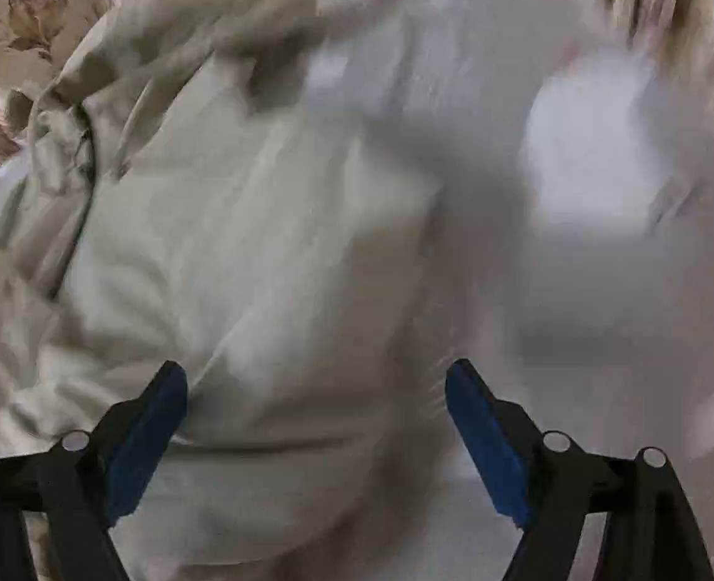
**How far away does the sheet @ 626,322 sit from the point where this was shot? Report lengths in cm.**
12.1 cm

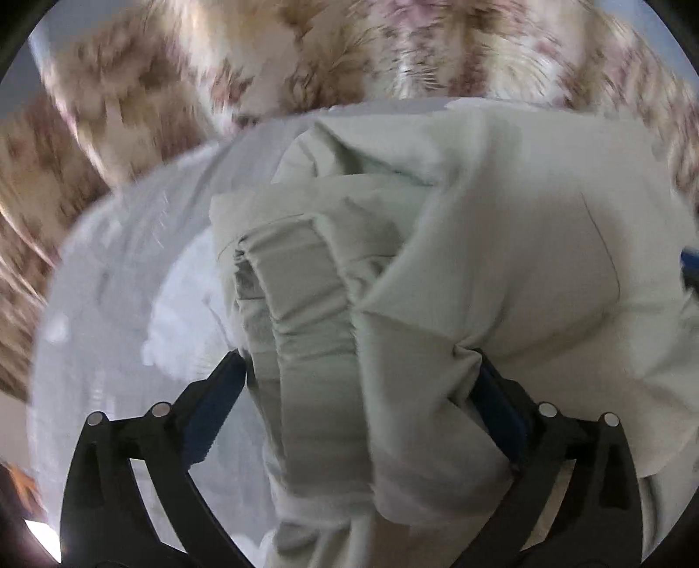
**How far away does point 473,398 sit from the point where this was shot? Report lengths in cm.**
8.9 cm

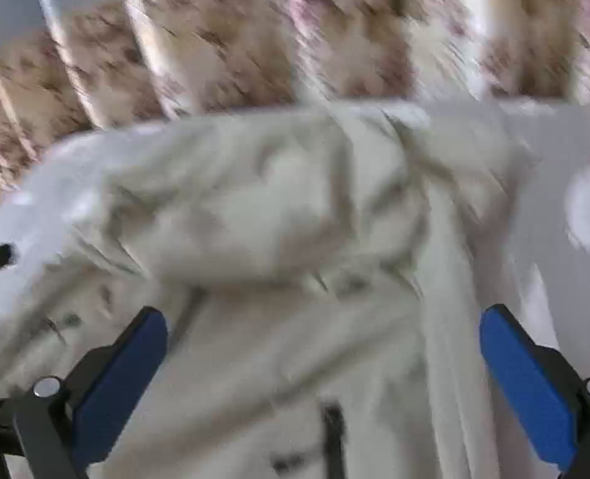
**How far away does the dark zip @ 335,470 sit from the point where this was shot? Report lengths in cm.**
17.6 cm

